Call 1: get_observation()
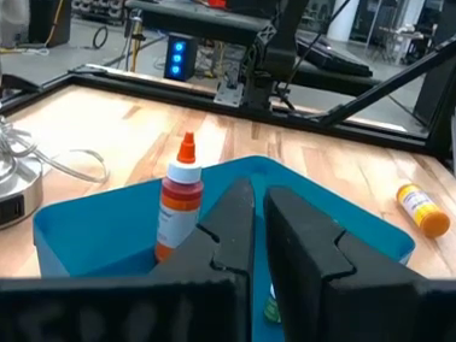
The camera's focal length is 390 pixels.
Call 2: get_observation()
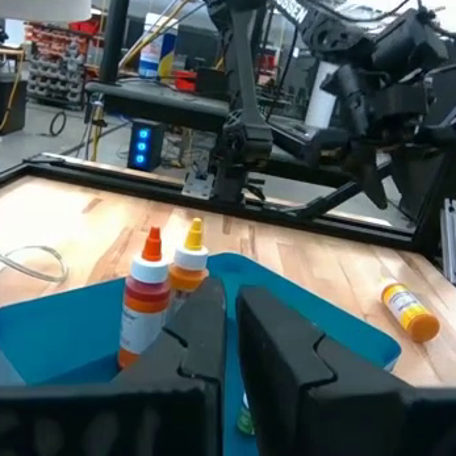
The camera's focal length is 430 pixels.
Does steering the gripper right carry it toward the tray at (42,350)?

No

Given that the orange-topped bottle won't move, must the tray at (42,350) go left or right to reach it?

Right

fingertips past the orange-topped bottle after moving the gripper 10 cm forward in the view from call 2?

No

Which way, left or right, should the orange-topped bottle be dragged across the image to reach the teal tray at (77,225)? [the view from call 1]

Left

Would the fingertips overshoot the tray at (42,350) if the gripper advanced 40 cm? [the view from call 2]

Yes

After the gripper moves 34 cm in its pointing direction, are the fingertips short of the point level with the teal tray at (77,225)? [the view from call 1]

No

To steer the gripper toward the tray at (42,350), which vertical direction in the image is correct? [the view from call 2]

Down

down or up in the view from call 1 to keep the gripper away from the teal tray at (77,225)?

Up

